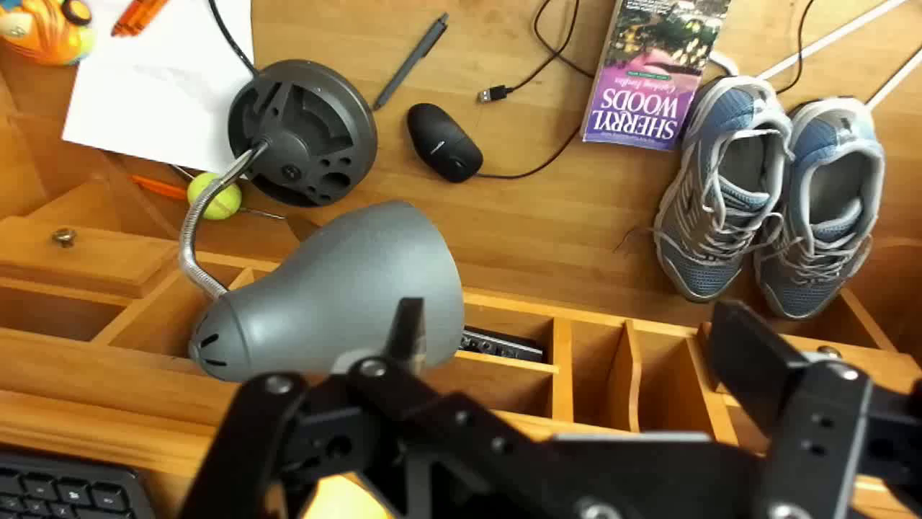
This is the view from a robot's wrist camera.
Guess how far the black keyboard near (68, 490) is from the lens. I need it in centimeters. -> 34.0 cm
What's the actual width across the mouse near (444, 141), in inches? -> 2.4 in
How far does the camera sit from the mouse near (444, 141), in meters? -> 0.617 m
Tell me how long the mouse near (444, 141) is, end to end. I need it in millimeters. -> 107 mm
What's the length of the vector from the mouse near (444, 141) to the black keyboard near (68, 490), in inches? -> 18.2 in
